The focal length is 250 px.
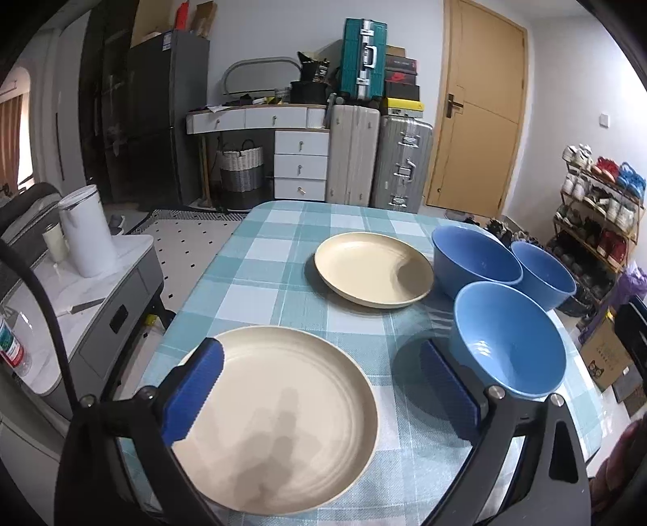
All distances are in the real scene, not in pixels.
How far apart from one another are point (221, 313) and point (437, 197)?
2.195m

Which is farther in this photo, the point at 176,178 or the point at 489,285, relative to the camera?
the point at 176,178

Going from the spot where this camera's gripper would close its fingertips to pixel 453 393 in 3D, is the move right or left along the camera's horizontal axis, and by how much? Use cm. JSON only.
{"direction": "right", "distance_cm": 4.9}

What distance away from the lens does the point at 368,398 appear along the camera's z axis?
8.16 inches

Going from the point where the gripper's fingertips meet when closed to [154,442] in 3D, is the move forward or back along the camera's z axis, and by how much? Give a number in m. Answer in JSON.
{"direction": "back", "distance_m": 0.089}

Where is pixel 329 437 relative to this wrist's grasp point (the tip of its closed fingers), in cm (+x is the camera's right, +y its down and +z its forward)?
(0.8, 12.0, 6.0)

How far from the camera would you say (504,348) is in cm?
25.9

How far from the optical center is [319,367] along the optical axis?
0.250 metres

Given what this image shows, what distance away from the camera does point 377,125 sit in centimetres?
130.3

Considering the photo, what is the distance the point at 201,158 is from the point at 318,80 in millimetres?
1045

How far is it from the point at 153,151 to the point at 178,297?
1255mm

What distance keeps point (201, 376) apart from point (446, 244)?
414mm

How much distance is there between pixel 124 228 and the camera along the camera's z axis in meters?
1.410

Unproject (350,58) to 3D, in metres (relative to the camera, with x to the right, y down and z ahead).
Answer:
(0.176, -1.264, 1.096)

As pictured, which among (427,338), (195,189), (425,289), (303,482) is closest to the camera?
(303,482)

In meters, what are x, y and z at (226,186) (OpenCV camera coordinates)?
(-0.670, -0.579, 1.595)

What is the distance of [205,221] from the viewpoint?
1504mm

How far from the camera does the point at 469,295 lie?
10.10 inches

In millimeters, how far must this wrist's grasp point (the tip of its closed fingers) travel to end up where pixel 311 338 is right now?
135

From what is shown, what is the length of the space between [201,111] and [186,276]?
1128mm

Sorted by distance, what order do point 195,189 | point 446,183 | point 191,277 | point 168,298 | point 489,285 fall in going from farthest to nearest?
point 446,183, point 195,189, point 191,277, point 168,298, point 489,285

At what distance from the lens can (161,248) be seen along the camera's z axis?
1.219 metres

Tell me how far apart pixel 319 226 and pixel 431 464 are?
47.9 centimetres

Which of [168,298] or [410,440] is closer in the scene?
[410,440]

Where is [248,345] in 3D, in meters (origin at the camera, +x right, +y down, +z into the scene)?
(-0.080, 0.084, 0.257)

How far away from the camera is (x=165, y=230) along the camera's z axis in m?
1.392

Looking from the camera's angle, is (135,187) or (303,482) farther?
(135,187)
